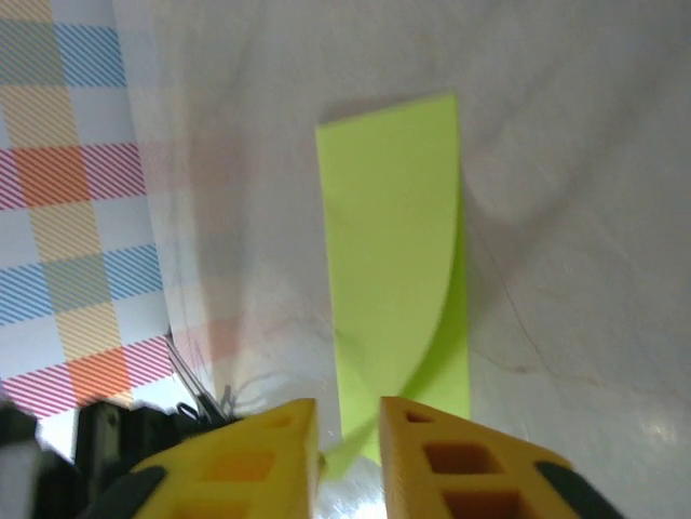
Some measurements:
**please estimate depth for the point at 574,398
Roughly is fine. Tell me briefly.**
Maybe 135 mm.

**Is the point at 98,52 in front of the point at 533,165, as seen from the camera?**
no

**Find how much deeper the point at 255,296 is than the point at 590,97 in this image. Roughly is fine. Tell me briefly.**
Roughly 241 mm.

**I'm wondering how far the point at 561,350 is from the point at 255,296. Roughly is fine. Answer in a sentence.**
That's roughly 262 mm.

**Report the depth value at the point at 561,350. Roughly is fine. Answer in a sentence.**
The depth is 136 mm.

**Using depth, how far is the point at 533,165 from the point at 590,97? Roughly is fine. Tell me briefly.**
Best guess: 24 mm.

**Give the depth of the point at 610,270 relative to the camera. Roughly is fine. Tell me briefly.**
119 mm.

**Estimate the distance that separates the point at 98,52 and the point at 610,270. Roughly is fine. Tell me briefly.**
Around 771 mm, point to point.

